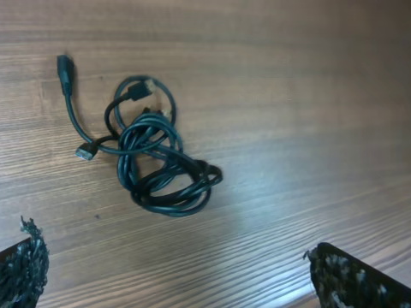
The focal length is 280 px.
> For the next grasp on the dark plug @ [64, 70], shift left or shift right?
left
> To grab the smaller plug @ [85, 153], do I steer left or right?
left
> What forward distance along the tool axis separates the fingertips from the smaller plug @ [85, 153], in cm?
20.6 centimetres
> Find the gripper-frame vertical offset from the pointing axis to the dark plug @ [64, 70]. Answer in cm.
up by 2.2 centimetres
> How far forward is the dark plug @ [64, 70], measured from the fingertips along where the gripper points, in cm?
24.0 centimetres
